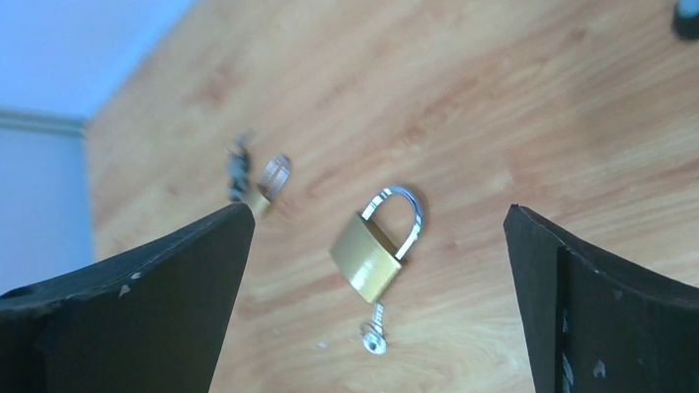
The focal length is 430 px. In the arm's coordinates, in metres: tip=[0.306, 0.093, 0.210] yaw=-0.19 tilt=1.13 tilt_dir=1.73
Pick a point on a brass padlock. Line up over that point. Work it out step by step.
Brass padlock: at (366, 255)
Where the gripper would land: (543, 218)
Offset right in the image: about -0.152 m
Offset up in the image: about -0.030 m
Image right, in the arm's axes = (cos(yaw), sin(yaw)) = (cos(-0.19), sin(-0.19)) = (0.982, -0.189)
Image up, in the arm's axes = (-sin(yaw), cos(yaw)) = (0.189, 0.982)
Move = offset right * image right + offset up * image up = -0.152 * (0.982, -0.189) + (-0.030) * (0.189, 0.982) = (-0.155, -0.001) m
Target = tip + move = (0.306, 0.093) + (-0.155, -0.001) = (0.151, 0.092) m
Length of the move = sqrt((-0.155)^2 + (-0.001)^2) = 0.155 m
Already lined up (within 0.02 m)? 0.155 >= 0.02, so no
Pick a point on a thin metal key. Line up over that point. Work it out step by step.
Thin metal key: at (371, 335)
Where the gripper would land: (543, 218)
Offset right in the image: about -0.158 m
Offset up in the image: about -0.102 m
Image right, in the arm's axes = (cos(yaw), sin(yaw)) = (cos(-0.19), sin(-0.19)) = (0.982, -0.189)
Image up, in the arm's axes = (-sin(yaw), cos(yaw)) = (0.189, 0.982)
Move = offset right * image right + offset up * image up = -0.158 * (0.982, -0.189) + (-0.102) * (0.189, 0.982) = (-0.174, -0.070) m
Target = tip + move = (0.306, 0.093) + (-0.174, -0.070) = (0.132, 0.023) m
Length of the move = sqrt((-0.174)^2 + (-0.070)^2) = 0.188 m
Already lined up (within 0.02 m)? 0.188 >= 0.02, so no
